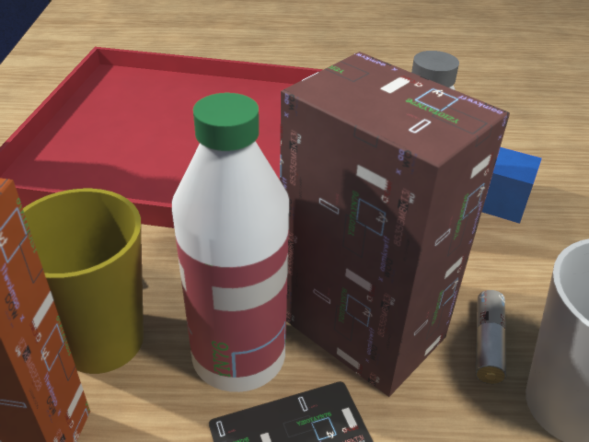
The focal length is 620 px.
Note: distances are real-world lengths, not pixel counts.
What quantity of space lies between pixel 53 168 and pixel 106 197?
0.663 ft

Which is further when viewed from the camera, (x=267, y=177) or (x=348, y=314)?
(x=348, y=314)

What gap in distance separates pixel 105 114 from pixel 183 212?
1.146 feet

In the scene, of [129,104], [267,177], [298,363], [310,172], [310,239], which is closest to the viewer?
[267,177]

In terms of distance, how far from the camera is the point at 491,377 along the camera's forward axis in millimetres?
381

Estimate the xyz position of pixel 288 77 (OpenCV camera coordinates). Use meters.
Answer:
(-0.006, -0.153, 0.665)

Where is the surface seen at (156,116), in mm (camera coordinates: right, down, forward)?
(-135, -103, 612)

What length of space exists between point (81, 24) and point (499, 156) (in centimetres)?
54.5

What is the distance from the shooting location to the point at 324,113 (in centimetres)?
30.0

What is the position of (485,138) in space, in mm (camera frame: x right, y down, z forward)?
(90, -39, 294)

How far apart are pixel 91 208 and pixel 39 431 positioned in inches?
5.14

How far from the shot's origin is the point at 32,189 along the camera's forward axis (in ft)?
1.609

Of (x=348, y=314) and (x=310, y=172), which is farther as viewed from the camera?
(x=348, y=314)

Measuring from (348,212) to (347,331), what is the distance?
0.293 feet

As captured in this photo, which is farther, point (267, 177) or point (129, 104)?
point (129, 104)

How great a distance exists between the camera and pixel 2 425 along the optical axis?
30.9cm

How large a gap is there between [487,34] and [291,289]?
537 millimetres

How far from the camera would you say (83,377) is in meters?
0.385

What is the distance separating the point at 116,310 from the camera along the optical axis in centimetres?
35.3

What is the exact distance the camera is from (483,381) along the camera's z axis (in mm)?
387

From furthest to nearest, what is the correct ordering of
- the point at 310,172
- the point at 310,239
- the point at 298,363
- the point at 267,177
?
the point at 298,363 → the point at 310,239 → the point at 310,172 → the point at 267,177

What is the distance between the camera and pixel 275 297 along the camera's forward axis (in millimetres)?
341

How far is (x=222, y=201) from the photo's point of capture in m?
0.293
